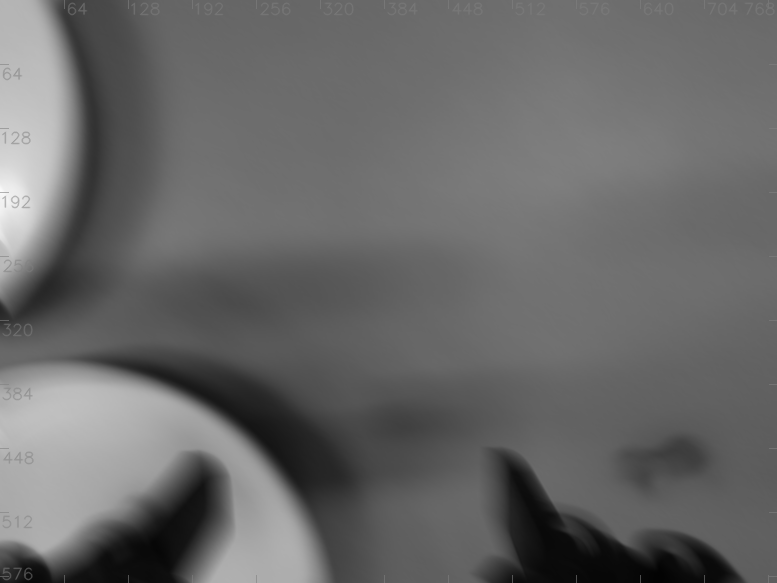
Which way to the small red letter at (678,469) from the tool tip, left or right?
Right.

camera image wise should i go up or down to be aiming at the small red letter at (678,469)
Down.

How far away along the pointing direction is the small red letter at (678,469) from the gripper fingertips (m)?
0.038 meters.

